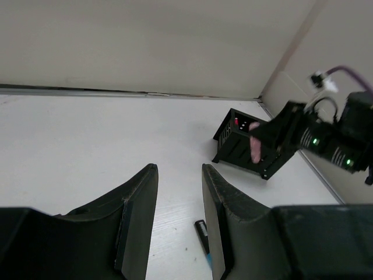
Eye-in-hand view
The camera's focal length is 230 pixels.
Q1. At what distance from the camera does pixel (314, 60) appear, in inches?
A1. 33.4 in

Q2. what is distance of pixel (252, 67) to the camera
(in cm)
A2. 91.2 cm

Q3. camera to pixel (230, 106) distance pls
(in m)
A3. 0.916 m

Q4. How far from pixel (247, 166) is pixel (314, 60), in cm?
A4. 51.6 cm

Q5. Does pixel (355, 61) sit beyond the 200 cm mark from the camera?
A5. no

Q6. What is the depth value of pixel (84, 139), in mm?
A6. 568 mm

